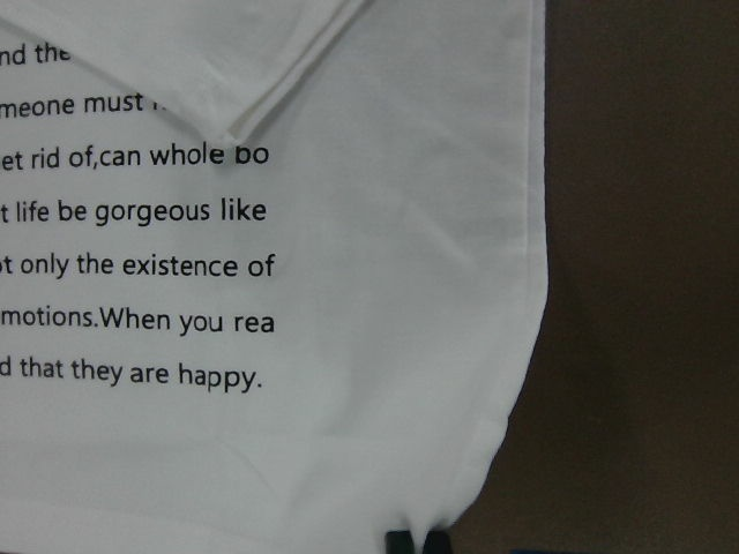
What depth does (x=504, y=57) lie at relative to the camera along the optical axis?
0.648 feet

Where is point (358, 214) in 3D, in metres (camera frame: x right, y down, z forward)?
(-0.005, -0.024, 0.207)

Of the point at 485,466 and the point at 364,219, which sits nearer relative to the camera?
the point at 485,466

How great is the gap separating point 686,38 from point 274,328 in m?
0.186

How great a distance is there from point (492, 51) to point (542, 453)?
15.1 centimetres

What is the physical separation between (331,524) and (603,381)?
0.380 ft

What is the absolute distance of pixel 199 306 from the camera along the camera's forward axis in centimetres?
21.8

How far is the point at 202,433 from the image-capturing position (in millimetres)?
220

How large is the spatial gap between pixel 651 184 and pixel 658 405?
0.264ft

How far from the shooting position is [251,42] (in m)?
0.211

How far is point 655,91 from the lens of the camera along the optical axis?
0.191 meters

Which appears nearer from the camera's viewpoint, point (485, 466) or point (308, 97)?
point (485, 466)

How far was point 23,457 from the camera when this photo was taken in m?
0.233

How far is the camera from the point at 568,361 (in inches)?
7.80

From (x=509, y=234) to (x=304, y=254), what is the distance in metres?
0.079

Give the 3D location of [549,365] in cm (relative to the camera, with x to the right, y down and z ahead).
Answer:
(6.6, 3.4, 19.9)

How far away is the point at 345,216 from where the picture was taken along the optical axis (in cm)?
20.8

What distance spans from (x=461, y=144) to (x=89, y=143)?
154 millimetres

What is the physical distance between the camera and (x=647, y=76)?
19.1cm

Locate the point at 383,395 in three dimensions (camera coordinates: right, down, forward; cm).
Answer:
(0.5, 4.7, 20.7)
